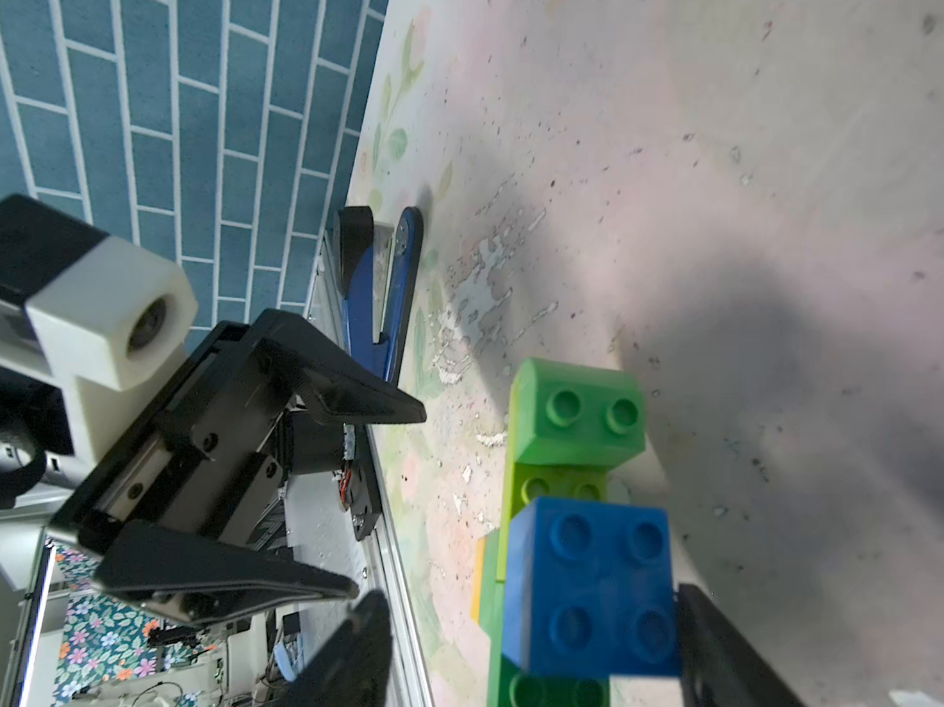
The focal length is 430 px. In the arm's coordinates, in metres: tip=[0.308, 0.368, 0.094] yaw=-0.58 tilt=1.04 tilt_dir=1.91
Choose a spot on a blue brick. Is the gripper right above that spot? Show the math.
Blue brick: pixel (593, 579)
Spot straight below the gripper: (724, 537)
Offset right in the picture: about 0.017 m (measured in the arm's xy plane; from this camera angle, the point appears left of the landing spot)
Offset up in the picture: about 0.010 m (measured in the arm's xy plane; from this camera angle, the point appears below the landing spot)
Picture right, in the arm's axes = (cos(yaw), sin(yaw)) = (cos(-0.58), sin(-0.58)) = (0.836, -0.548)
Picture up, in the arm's axes = (-sin(yaw), cos(yaw)) = (0.548, 0.836)
Move = offset right * picture right + offset up * picture up = 0.017 * (0.836, -0.548) + 0.010 * (0.548, 0.836) = (0.020, -0.001) m
Goal = tip + move = (0.308, 0.368) + (0.020, -0.001) = (0.328, 0.367) m
Distance to move = sqrt(0.020^2 + (-0.001)^2) = 0.02002 m
Lined up (within 0.02 m)? 0.02002 >= 0.02, so no
